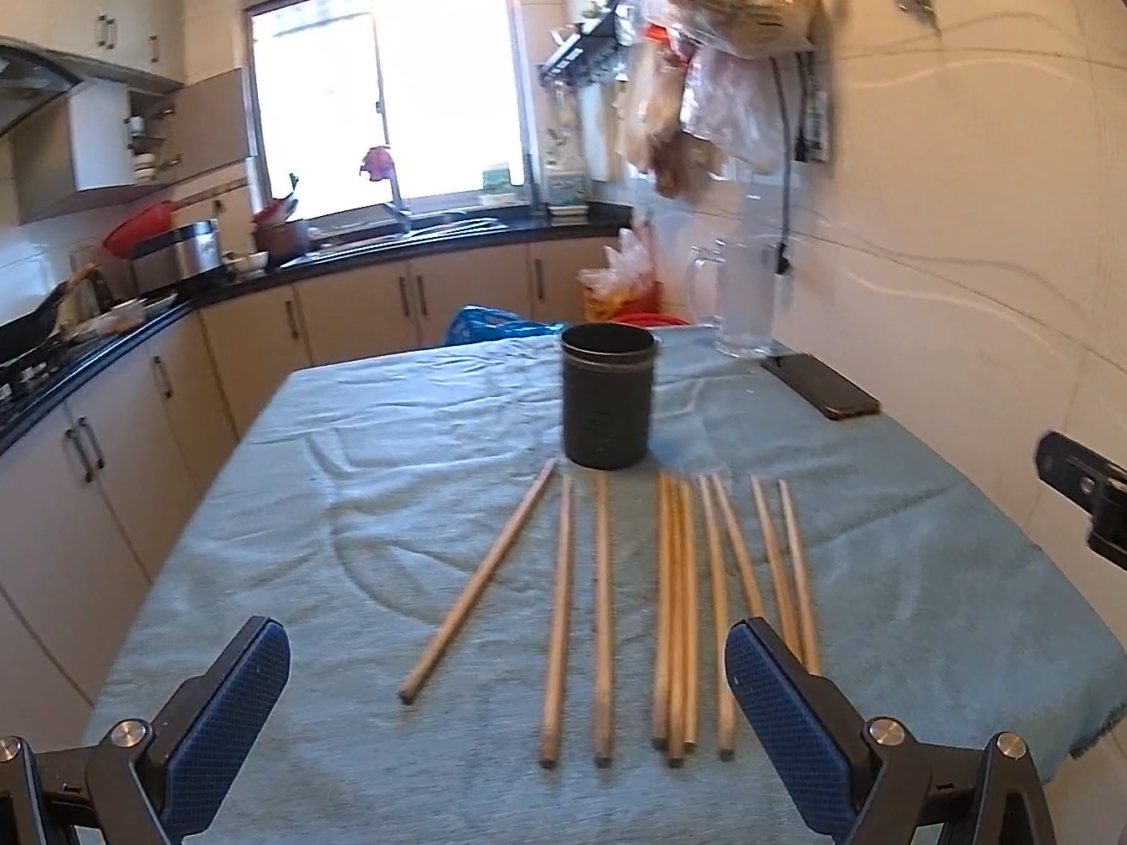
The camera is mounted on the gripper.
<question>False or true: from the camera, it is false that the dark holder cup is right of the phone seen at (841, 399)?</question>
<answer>True.</answer>
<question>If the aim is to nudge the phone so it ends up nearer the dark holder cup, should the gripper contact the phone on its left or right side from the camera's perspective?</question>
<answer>Right.</answer>
